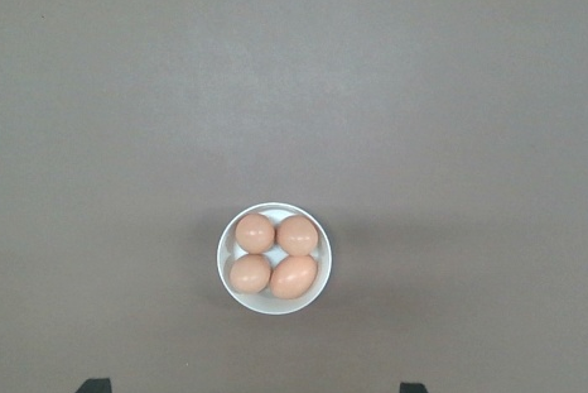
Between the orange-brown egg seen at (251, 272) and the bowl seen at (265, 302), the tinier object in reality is the orange-brown egg.
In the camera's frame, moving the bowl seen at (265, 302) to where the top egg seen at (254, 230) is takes 1.0 centimetres to the left, 7.7 centimetres up and 2.3 centimetres back.
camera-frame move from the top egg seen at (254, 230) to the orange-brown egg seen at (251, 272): 0.3 centimetres to the left, 4.3 centimetres down and 0.5 centimetres forward
